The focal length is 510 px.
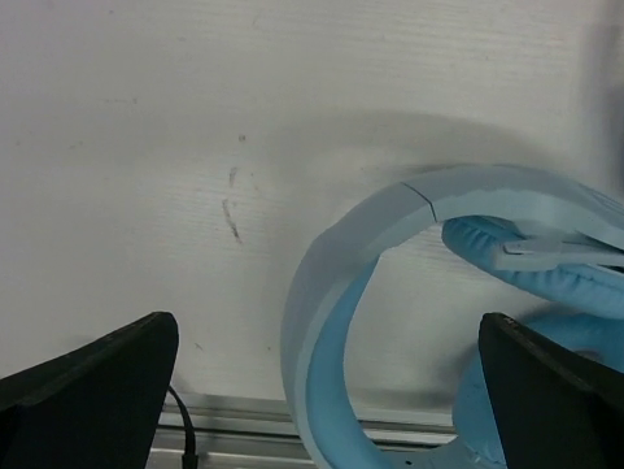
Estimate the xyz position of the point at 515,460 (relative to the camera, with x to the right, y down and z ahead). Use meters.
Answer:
(0.048, 0.054, 0.114)

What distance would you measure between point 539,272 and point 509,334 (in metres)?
0.108

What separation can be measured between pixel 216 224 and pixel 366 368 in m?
0.134

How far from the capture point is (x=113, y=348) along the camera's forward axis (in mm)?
115

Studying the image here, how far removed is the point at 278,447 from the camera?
0.346 metres

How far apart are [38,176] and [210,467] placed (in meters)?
0.215

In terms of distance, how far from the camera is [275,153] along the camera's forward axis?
0.295 meters

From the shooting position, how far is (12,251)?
318 mm

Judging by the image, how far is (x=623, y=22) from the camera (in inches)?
10.49

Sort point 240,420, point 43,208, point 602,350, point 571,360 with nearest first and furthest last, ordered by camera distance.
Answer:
point 571,360 < point 602,350 < point 43,208 < point 240,420

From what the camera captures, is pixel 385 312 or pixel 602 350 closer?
pixel 602 350

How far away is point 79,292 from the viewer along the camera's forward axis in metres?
0.323

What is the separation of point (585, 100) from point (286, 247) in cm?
19.1

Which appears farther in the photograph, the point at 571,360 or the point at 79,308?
the point at 79,308

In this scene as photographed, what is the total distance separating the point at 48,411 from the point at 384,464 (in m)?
0.215

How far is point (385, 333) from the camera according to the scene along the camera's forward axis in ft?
1.052

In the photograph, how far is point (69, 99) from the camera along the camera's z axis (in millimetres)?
293

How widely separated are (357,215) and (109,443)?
0.139m

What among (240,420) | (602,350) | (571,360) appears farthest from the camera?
(240,420)

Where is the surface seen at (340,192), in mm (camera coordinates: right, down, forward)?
(17, -24, 299)

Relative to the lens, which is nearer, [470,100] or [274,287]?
[470,100]

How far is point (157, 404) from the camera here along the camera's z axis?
0.449 ft

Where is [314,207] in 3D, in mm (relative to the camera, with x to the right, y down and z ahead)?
(2, -16, 302)
